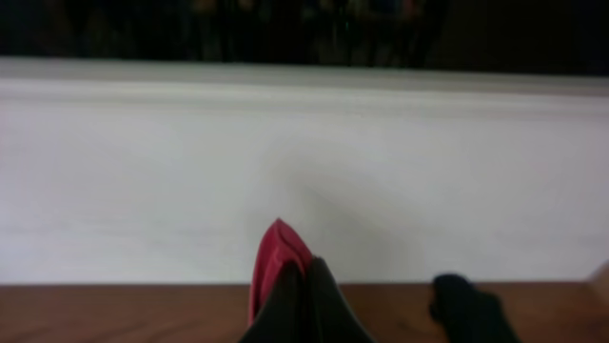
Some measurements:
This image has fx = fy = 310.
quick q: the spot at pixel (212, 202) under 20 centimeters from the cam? no
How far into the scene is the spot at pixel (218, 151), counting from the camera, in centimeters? Approximately 37 centimeters.
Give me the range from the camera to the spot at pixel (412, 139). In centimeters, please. That's 37 centimeters.
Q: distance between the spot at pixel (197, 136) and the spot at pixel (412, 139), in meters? roughly 0.25 meters
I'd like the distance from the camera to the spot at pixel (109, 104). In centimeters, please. Its depth is about 32 centimeters.
